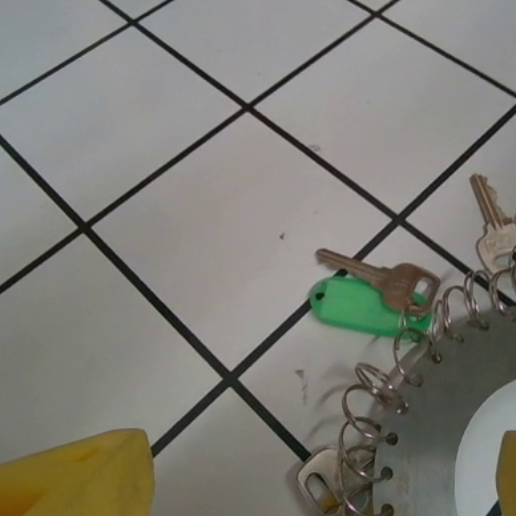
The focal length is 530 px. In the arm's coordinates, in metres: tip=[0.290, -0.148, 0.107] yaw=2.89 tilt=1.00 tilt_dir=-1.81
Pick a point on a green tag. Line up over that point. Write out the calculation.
Green tag: pixel (342, 301)
Where the gripper would land: (329, 511)
Offset right in the picture: about 0.006 m
Offset up in the picture: about 0.078 m
Picture right, in the arm's axes = (cos(yaw), sin(yaw)) = (cos(2.89), sin(2.89)) = (-0.969, 0.249)
Picture up, in the arm's axes = (-sin(yaw), cos(yaw)) = (-0.249, -0.969)
Move = offset right * picture right + offset up * picture up = 0.006 * (-0.969, 0.249) + 0.078 * (-0.249, -0.969) = (-0.025, -0.074) m
Goal = tip + move = (0.290, -0.148) + (-0.025, -0.074) = (0.265, -0.222) m
Distance to move = sqrt((-0.025)^2 + (-0.074)^2) = 0.078 m
Lined up already (within 0.02 m)? 0.078 >= 0.02, so no
